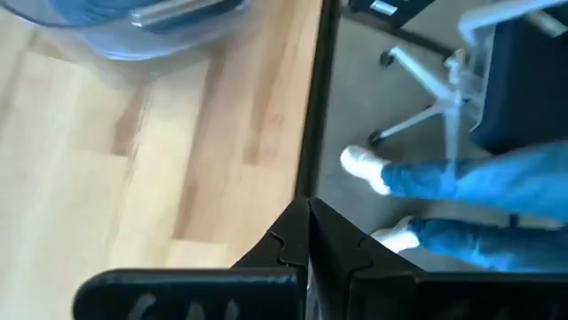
<question>What's the depth to the chair @ (524,80)?
(a) 739.2 cm
(b) 360.9 cm
(c) 176.2 cm
(d) 86.0 cm</question>
<answer>d</answer>
<question>Guess how far the point at (93,44) is from the lens.
(a) 21.9 cm
(b) 10.8 cm</question>
<answer>a</answer>
<question>What's the distance between the chair @ (524,80) and the point at (45,49)?
(a) 55.5 cm
(b) 112.1 cm
(c) 27.5 cm</question>
<answer>b</answer>
<question>Is the point at (490,26) or is the point at (222,174) the farther one from the camera?
(a) the point at (222,174)
(b) the point at (490,26)</question>
<answer>b</answer>
<question>distance from the point at (93,44) to the point at (222,174)?
(a) 14.1 cm
(b) 7.0 cm
(c) 3.5 cm</question>
<answer>a</answer>
<question>Find the distance between the point at (490,26) and the point at (194,164).
(a) 105.3 cm
(b) 62.4 cm</question>
<answer>a</answer>
<question>Could you estimate how far the point at (194,164) is from the camera?
(a) 23.4 cm
(b) 12.0 cm
(c) 45.8 cm
(d) 6.1 cm</question>
<answer>a</answer>
